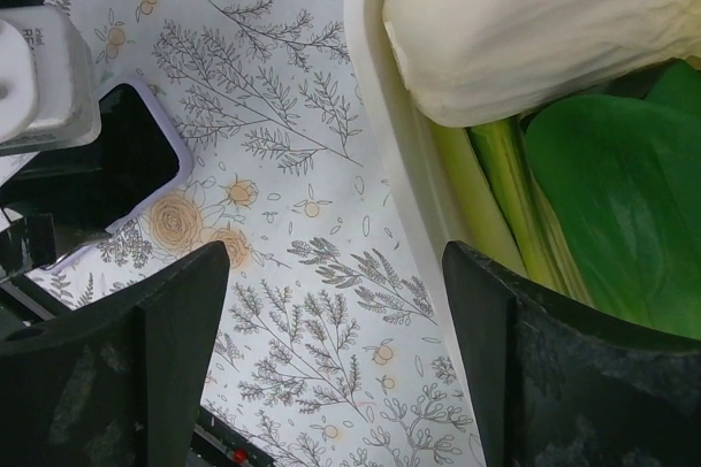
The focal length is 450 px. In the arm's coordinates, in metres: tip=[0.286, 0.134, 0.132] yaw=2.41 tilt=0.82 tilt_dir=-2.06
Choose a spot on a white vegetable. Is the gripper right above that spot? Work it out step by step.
White vegetable: pixel (525, 9)
Spot straight below the gripper: (385, 212)
Gap right in the picture: about 0.061 m
Gap up in the picture: about 0.080 m
Picture right, in the arm's axes = (cos(yaw), sin(yaw)) = (cos(2.41), sin(2.41)) = (-0.744, 0.668)
Picture up, in the arm's axes = (-sin(yaw), cos(yaw)) = (-0.668, -0.744)
Move = gap right * picture right + gap up * picture up = 0.061 * (-0.744, 0.668) + 0.080 * (-0.668, -0.744) = (-0.099, -0.019) m
Goal = tip + move = (0.286, 0.134) + (-0.099, -0.019) = (0.187, 0.115) m
Distance to move = sqrt((-0.099)^2 + (-0.019)^2) = 0.101 m
Lined up (within 0.02 m)? 0.101 >= 0.02, so no
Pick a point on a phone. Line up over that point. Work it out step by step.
Phone: pixel (96, 185)
Spot straight below the gripper: (385, 212)
Gap right in the picture: about -0.192 m
Gap up in the picture: about 0.015 m
Picture right, in the arm's axes = (cos(yaw), sin(yaw)) = (cos(2.41), sin(2.41)) = (-0.744, 0.668)
Picture up, in the arm's axes = (-sin(yaw), cos(yaw)) = (-0.668, -0.744)
Move = gap right * picture right + gap up * picture up = -0.192 * (-0.744, 0.668) + 0.015 * (-0.668, -0.744) = (0.133, -0.139) m
Goal = tip + move = (0.286, 0.134) + (0.133, -0.139) = (0.419, -0.005) m
Distance to move = sqrt(0.133^2 + (-0.139)^2) = 0.192 m
Lined up to begin with (within 0.02 m)? 0.192 >= 0.02, so no
